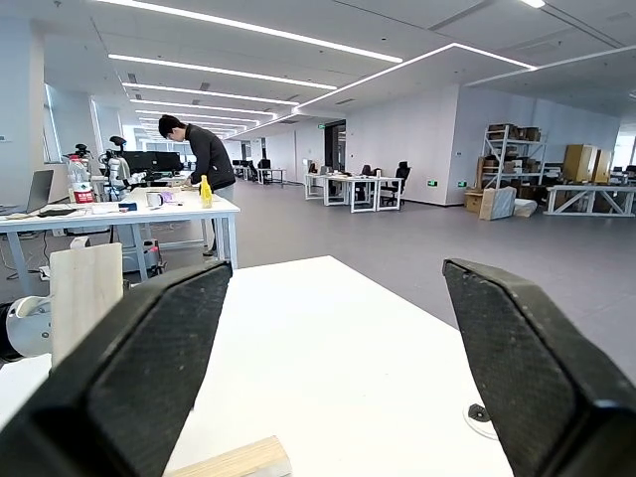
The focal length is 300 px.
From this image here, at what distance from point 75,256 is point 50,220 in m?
1.60

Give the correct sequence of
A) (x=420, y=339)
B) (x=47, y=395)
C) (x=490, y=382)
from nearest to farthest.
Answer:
(x=47, y=395)
(x=490, y=382)
(x=420, y=339)

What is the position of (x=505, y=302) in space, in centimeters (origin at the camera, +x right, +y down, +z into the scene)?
(4.0, 1.2, 7.0)

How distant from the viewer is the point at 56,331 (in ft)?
0.96

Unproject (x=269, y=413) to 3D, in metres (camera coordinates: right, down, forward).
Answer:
(-0.075, 0.197, 0.366)

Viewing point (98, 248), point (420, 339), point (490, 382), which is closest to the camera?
point (490, 382)

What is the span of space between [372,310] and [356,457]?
12.32 inches

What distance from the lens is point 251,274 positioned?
30.09 inches

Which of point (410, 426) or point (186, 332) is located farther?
point (410, 426)

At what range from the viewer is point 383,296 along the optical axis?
2.180 feet

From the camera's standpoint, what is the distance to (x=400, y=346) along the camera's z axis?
49.7 cm

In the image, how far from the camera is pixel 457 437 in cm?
33.4

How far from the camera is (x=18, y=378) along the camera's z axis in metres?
0.42

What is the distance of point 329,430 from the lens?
342 millimetres

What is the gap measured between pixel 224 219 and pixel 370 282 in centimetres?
138.9

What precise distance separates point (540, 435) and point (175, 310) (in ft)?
0.28

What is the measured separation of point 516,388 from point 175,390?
0.08 meters

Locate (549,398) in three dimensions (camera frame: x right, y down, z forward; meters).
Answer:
(0.044, 0.030, 0.061)

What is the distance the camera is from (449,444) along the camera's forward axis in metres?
0.33

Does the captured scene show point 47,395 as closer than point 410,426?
Yes

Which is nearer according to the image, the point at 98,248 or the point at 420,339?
the point at 98,248

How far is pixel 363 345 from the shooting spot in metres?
0.50

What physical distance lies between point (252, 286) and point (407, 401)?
43.6cm
